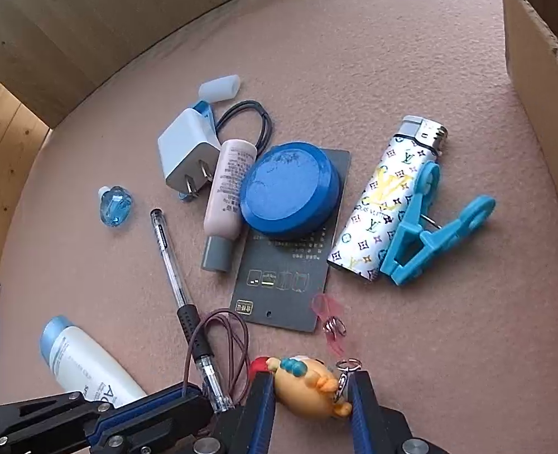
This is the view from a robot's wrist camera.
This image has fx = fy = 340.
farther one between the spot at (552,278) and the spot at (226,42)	spot at (226,42)
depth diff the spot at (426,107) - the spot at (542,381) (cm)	7
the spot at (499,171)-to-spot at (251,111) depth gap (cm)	10
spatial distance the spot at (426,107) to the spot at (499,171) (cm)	5
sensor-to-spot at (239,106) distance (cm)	24
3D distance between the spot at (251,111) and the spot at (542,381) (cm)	23
